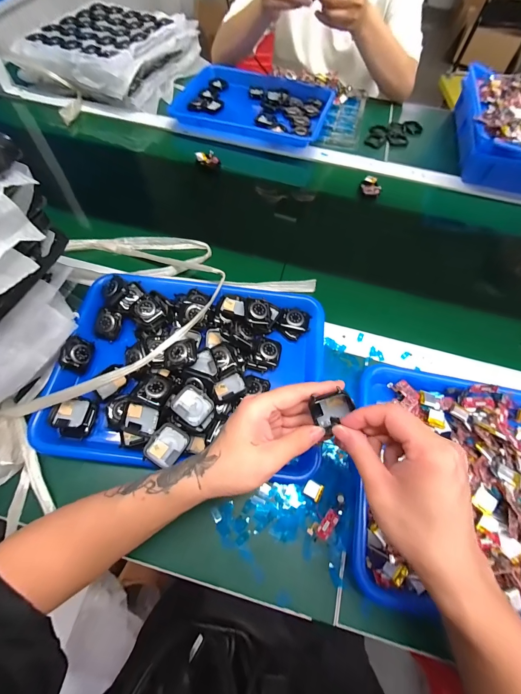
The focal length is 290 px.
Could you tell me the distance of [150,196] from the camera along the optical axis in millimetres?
1442

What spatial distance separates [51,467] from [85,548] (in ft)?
0.411

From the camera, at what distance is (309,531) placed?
0.320 m

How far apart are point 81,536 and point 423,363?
445 millimetres

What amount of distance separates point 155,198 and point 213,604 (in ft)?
5.217

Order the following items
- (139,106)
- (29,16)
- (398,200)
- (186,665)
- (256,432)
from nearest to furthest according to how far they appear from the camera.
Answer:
1. (256,432)
2. (186,665)
3. (139,106)
4. (398,200)
5. (29,16)

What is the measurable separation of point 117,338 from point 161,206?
4.440 feet

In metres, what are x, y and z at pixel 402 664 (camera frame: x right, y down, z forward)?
(0.415, 0.928, 0.854)

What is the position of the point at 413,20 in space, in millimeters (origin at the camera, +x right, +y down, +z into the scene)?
(356, -759, 675)

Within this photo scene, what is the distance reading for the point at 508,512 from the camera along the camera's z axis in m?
0.297

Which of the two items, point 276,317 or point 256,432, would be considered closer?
point 256,432

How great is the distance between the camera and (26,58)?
0.618 metres

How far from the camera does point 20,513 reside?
31.6 cm

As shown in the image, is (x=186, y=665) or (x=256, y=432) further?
(x=186, y=665)

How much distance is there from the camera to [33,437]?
1.064ft

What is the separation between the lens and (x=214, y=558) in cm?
30.3

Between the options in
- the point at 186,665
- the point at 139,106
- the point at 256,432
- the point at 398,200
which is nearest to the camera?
the point at 256,432

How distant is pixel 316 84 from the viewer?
68.6cm

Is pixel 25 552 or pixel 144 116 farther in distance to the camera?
pixel 144 116

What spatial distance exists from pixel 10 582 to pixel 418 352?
507mm

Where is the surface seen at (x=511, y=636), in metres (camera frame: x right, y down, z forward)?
(0.166, 0.192, 0.194)

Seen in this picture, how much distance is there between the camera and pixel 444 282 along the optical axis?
1164 mm

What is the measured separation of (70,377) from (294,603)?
362 millimetres
